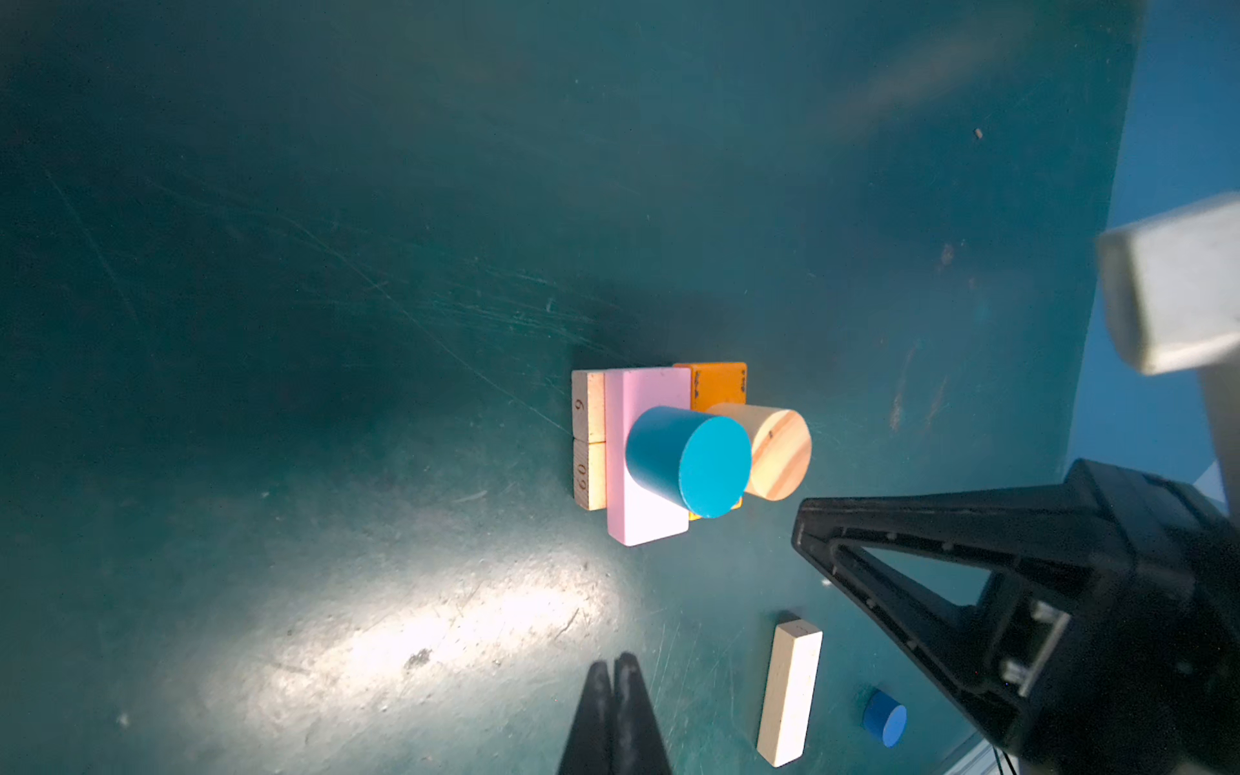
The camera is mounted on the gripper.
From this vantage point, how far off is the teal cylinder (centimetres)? 13.3 cm
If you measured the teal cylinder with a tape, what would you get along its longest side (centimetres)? 4.2 cm
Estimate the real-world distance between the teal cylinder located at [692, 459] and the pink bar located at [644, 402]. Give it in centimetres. 3.2 cm
